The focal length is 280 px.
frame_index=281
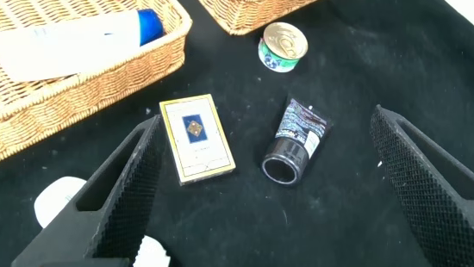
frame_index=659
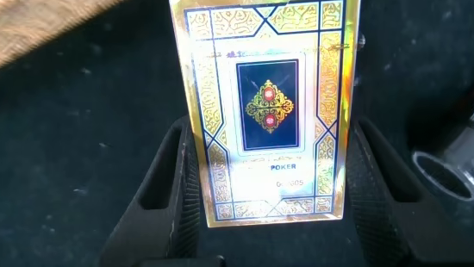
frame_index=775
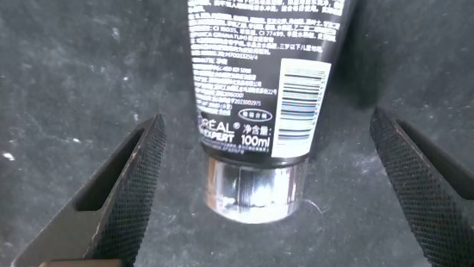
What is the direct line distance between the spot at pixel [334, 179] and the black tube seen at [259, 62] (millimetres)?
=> 88 millimeters
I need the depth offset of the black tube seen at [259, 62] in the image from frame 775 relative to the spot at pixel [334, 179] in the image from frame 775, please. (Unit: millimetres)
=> -59 millimeters
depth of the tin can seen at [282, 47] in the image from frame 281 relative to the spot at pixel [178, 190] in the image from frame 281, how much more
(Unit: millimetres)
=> 75 millimeters
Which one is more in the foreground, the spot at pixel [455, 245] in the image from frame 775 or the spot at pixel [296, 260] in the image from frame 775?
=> The spot at pixel [455, 245] in the image from frame 775
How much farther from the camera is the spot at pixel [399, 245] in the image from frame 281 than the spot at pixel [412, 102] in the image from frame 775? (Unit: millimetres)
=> 207 millimeters
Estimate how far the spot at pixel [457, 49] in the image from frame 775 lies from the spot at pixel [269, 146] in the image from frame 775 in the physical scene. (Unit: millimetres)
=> 87 millimeters
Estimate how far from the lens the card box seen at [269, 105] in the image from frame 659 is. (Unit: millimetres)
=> 92 millimeters
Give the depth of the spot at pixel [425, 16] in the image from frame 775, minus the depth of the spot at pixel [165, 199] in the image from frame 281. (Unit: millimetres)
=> -186 millimeters
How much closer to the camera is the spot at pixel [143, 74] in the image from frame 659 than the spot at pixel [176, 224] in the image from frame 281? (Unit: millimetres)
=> 98 millimeters
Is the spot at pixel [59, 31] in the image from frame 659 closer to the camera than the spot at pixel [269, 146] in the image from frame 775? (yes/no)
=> No
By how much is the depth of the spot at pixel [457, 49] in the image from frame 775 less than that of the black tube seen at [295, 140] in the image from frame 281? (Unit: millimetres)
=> 205 millimeters
